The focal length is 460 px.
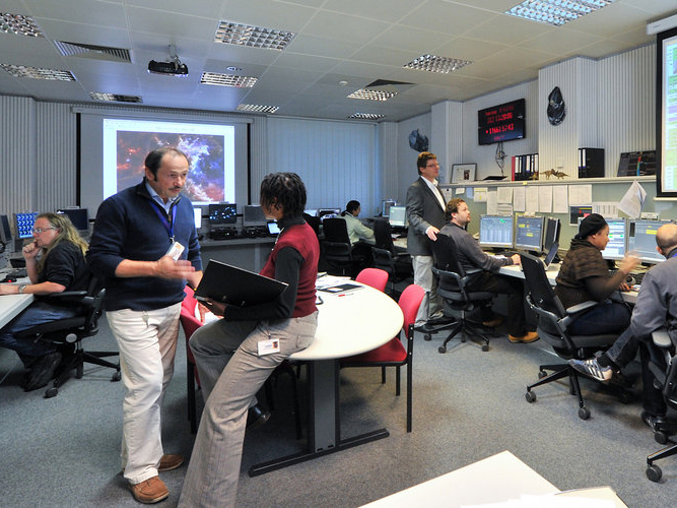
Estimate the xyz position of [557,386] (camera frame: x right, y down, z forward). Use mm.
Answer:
(1499, 905, 3041)

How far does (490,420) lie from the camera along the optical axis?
260cm

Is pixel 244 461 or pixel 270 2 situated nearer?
pixel 244 461

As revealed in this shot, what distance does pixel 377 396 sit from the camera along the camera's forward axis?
2.98 metres

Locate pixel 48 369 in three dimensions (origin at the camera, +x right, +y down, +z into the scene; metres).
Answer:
(-1.95, 0.78, 3.35)

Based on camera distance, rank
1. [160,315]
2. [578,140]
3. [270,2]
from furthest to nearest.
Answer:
[578,140], [270,2], [160,315]

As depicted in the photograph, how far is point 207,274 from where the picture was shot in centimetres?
171

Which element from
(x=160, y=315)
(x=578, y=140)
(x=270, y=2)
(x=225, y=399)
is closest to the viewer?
(x=225, y=399)

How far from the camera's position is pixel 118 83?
598 centimetres

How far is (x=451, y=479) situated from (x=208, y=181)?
24.4ft

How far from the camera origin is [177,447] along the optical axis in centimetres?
246

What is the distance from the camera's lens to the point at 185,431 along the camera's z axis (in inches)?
104

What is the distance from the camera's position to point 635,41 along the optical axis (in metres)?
3.85

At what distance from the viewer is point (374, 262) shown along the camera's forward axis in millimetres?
6411

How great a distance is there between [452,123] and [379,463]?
524 cm

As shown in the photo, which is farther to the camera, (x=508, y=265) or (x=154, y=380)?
(x=508, y=265)

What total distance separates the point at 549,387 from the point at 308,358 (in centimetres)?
202

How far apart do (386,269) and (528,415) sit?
3309 mm

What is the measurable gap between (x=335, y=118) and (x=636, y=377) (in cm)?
644

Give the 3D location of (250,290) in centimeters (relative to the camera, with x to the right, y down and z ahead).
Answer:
(-31, 13, 171)

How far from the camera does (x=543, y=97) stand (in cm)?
472

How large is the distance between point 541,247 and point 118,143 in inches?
248

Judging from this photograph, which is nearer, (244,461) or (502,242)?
(244,461)
